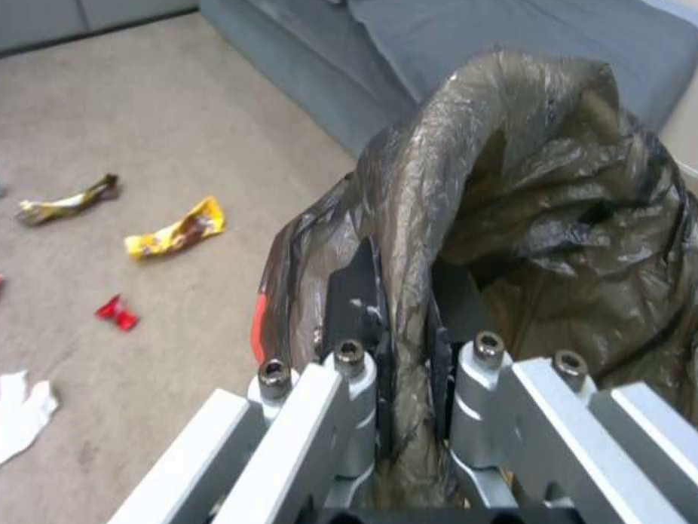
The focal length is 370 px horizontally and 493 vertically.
Q: Work out which of the small red scrap at pixel (117, 311) and point (467, 136) is closer to the camera.
A: point (467, 136)
Q: For this photo, is point (69, 347) or point (566, 206) closer to the camera?
A: point (566, 206)
Q: Which sits closer to the camera, point (38, 65) or point (454, 54), in this frame?
A: point (454, 54)
Q: At what distance from the camera does point (610, 39) appear? No need to be exact.
A: 0.77 metres
Q: Report the depth value at point (29, 174). No need to be exact.
A: 0.88 metres
